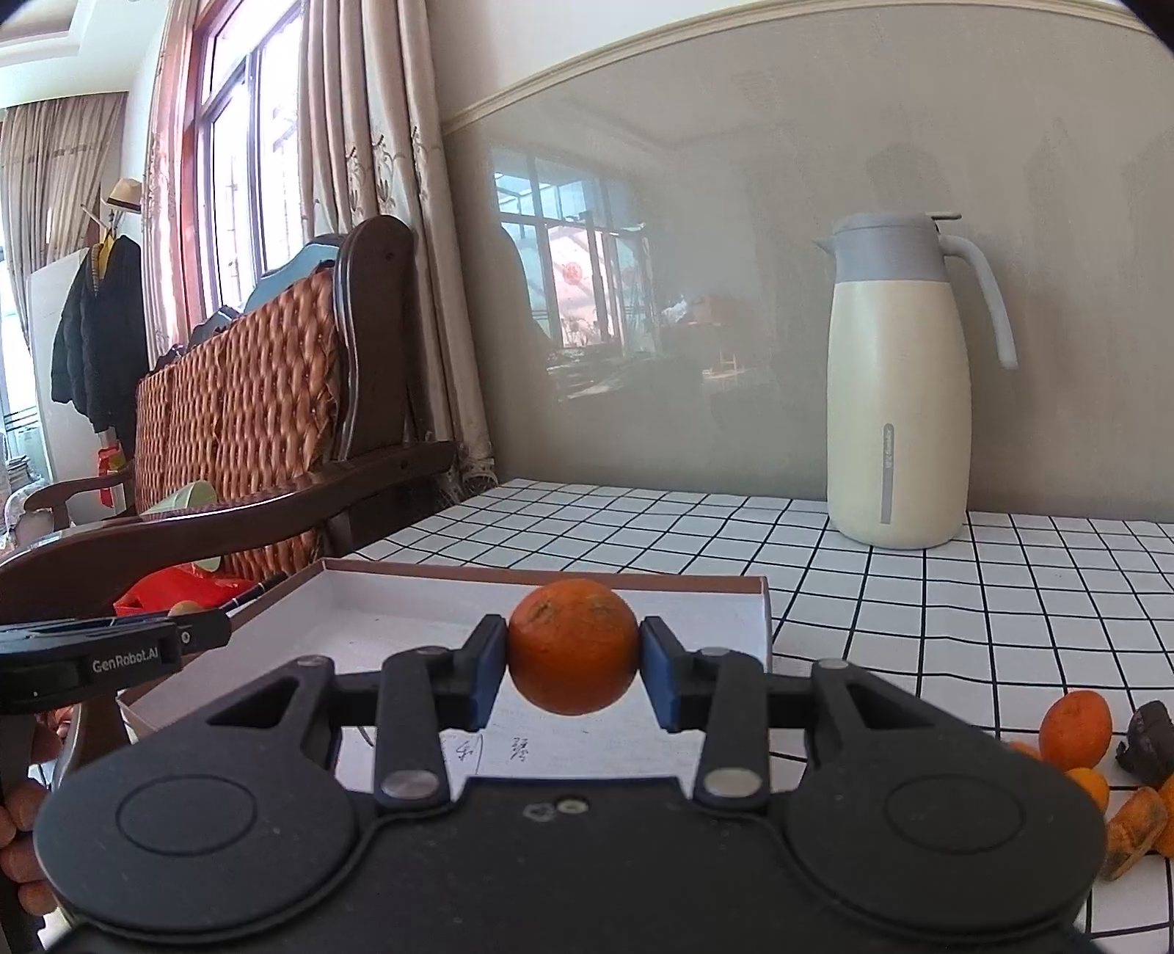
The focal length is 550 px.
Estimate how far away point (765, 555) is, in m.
0.428
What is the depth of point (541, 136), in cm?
60.5
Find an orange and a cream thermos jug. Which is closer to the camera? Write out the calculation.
Orange: pixel (574, 646), depth ≈ 12.1 cm
Cream thermos jug: pixel (899, 396), depth ≈ 36.0 cm
Compare the depths: 12.1 < 36.0
Closer: orange
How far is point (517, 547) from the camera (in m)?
0.519
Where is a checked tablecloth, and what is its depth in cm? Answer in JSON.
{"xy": [916, 609], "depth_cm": 31.1}
